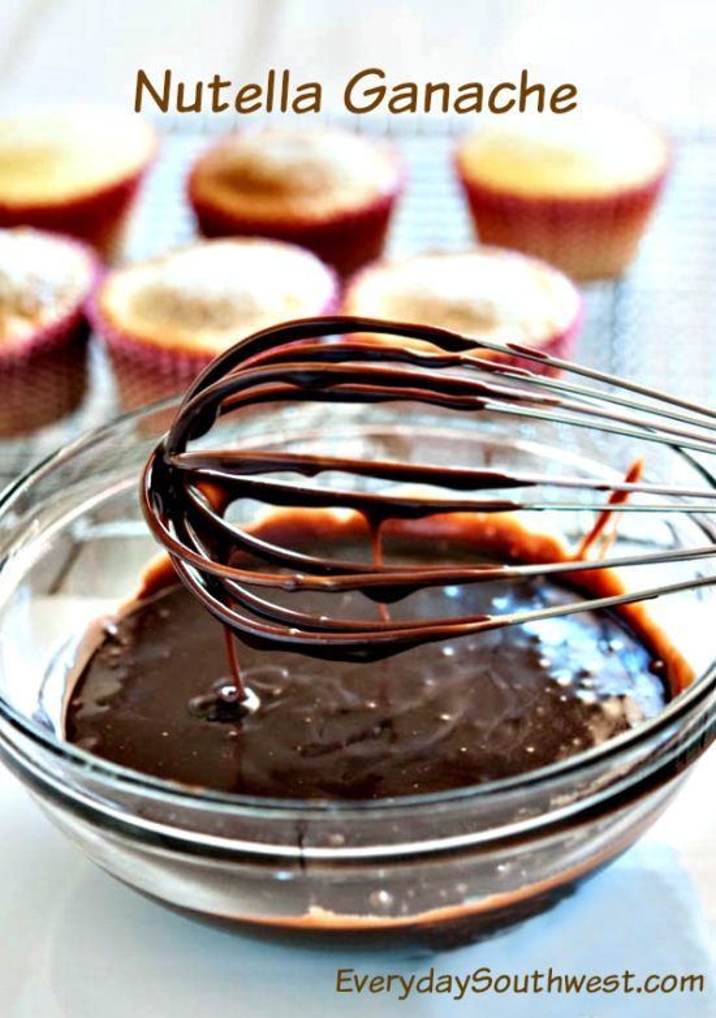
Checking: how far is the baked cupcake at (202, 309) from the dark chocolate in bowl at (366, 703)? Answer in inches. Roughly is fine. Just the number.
9
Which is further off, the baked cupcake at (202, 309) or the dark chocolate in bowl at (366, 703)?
baked cupcake
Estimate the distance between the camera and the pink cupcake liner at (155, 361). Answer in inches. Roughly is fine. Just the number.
25
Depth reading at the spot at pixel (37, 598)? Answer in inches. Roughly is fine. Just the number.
18
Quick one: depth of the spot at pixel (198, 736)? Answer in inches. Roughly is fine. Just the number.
17
